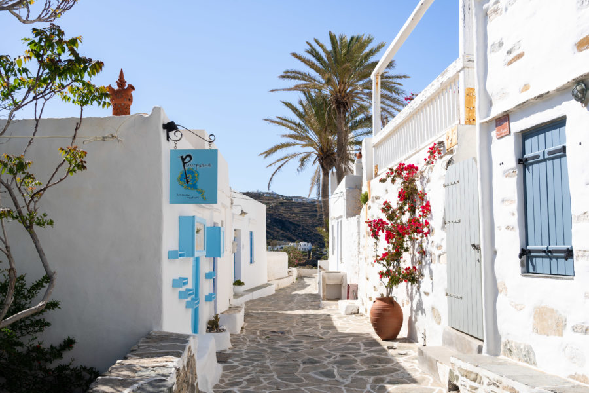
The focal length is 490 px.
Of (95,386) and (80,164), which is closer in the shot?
(95,386)

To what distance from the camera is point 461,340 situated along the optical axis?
5656 millimetres

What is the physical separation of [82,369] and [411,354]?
14.5ft

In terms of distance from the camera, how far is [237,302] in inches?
508

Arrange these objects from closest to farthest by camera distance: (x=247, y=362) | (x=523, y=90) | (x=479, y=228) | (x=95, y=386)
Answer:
1. (x=95, y=386)
2. (x=523, y=90)
3. (x=479, y=228)
4. (x=247, y=362)

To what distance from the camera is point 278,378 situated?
245 inches

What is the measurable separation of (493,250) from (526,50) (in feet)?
6.42

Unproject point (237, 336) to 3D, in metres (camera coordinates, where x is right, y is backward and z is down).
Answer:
(-1.06, -9.11, 2.61)

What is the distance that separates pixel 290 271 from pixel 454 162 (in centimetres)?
1748

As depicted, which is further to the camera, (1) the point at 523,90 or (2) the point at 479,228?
(2) the point at 479,228

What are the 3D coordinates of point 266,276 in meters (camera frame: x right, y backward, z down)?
(-1.13, -19.88, 3.24)

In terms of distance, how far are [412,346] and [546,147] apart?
4.30 metres

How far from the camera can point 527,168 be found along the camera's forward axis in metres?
4.50

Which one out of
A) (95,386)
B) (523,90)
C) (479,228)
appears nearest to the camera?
(95,386)

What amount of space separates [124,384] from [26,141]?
3209mm

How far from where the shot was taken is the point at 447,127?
652cm

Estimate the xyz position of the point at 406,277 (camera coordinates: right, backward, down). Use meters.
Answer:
(1.79, -7.76, 1.29)

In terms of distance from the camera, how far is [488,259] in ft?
16.3

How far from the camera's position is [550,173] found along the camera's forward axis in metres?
4.20

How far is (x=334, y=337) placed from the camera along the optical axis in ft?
28.8

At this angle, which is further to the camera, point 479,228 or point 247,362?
point 247,362

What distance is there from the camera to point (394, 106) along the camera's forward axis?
51.9 feet

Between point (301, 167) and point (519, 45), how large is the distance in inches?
572
